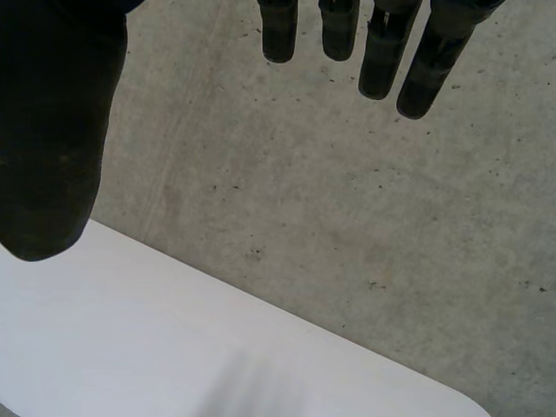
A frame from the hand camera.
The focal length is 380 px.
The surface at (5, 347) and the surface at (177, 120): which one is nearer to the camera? the surface at (5, 347)
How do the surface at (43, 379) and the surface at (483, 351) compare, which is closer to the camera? the surface at (43, 379)
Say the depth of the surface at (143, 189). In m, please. 0.690 meters
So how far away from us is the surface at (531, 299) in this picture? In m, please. 0.602 meters
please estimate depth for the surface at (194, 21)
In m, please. 0.629 meters
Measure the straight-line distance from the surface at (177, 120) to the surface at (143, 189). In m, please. 0.142 meters
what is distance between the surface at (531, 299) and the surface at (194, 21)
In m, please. 0.705 meters
